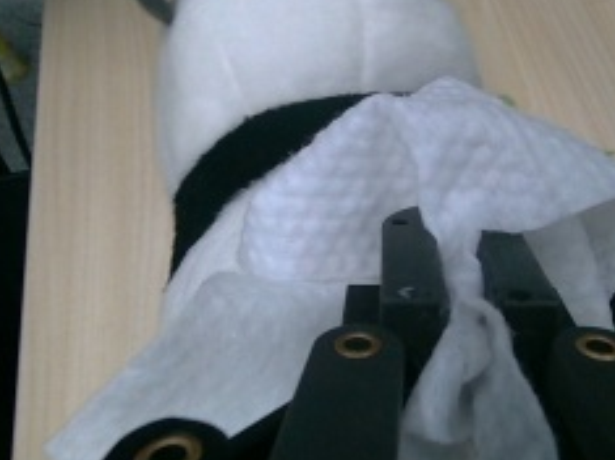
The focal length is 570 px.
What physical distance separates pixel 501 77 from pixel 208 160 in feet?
0.660

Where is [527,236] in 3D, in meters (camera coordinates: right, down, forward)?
(0.044, 0.001, 0.110)

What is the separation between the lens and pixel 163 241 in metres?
0.280

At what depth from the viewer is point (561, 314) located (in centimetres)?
7.4

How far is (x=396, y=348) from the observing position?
69 millimetres

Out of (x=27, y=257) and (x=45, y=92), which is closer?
(x=27, y=257)

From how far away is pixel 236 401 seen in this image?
9.8cm

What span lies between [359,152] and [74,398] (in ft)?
0.645

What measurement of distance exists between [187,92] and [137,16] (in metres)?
0.206

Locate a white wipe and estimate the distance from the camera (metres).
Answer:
(422, 179), 0.104 metres

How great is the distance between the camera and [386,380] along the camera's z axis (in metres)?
0.063

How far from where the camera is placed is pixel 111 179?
300 millimetres

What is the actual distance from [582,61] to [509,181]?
0.806 feet

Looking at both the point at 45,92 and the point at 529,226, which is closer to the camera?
the point at 529,226

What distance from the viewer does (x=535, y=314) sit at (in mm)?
73

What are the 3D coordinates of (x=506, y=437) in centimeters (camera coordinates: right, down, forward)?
(2.4, 2.5, 6.7)

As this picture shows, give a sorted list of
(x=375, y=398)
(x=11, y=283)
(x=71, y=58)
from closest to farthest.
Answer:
(x=375, y=398) → (x=71, y=58) → (x=11, y=283)

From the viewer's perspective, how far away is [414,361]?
0.254 ft
